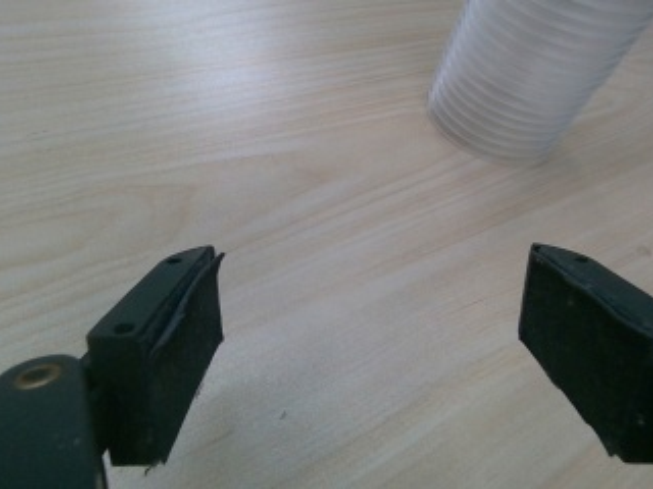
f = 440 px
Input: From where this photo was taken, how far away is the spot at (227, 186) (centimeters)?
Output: 17.3 cm
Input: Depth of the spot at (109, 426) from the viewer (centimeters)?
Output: 6.6 cm
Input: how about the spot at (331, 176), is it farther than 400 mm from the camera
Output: no
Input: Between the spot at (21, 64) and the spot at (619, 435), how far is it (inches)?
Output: 9.5 in
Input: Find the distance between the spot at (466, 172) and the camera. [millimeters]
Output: 204 mm
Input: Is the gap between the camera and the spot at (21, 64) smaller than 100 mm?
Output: no
